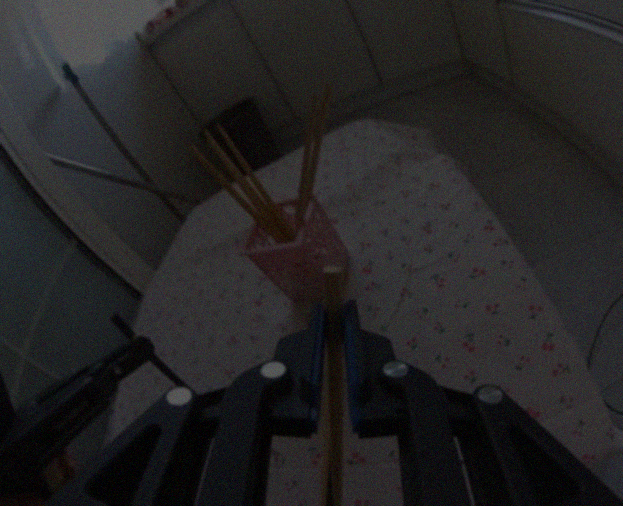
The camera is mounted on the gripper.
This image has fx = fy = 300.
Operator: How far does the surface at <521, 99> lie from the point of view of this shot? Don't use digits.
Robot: seven hundred seventy-seven millimetres
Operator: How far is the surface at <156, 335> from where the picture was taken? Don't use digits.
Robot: four hundred sixty-one millimetres
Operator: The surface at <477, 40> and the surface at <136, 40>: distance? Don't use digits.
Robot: one thousand three hundred sixty-one millimetres
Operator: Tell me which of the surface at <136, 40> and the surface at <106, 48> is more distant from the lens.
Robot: the surface at <136, 40>
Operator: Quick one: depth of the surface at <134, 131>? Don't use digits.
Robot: eight hundred thirty-five millimetres
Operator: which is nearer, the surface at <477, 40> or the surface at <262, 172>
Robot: the surface at <262, 172>
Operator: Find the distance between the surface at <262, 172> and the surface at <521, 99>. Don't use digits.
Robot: nine hundred twenty-five millimetres
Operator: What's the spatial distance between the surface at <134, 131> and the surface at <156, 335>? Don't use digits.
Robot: seven hundred thirty-five millimetres
